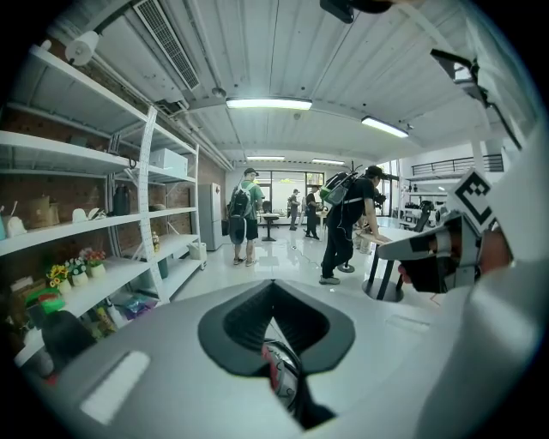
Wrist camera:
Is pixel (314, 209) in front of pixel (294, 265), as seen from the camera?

No

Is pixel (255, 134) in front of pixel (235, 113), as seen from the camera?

No

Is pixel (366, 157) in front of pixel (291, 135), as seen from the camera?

No

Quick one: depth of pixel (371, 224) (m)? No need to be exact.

1.1

